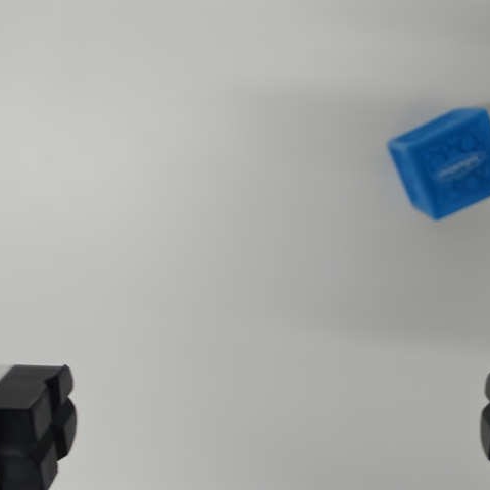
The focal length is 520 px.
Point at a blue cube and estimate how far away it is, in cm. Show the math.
Pixel: (450, 163)
Opposite edges: (433, 120), (470, 204)
Size in the image = sqrt((470 - 433)^2 + (204 - 120)^2) = 92 px
Actual size ≈ 6.3 cm
Depth = focal length * actual size / size in the image = 520 * 6.3 / 92 = 35.6 cm
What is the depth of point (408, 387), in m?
0.42
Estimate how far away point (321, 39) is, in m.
0.36
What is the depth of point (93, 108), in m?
0.36
